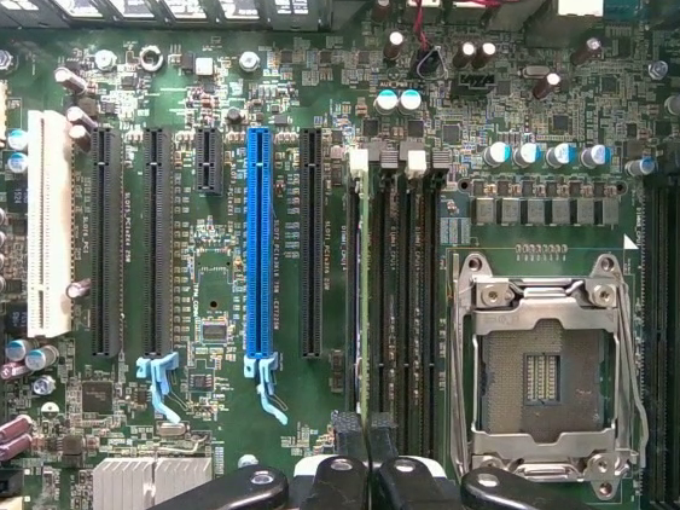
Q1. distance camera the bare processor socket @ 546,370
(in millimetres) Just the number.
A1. 197

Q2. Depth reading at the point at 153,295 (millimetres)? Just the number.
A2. 190

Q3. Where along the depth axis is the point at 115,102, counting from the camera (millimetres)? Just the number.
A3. 194

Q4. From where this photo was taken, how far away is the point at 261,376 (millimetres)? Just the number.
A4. 184

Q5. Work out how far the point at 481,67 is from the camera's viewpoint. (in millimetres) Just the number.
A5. 193

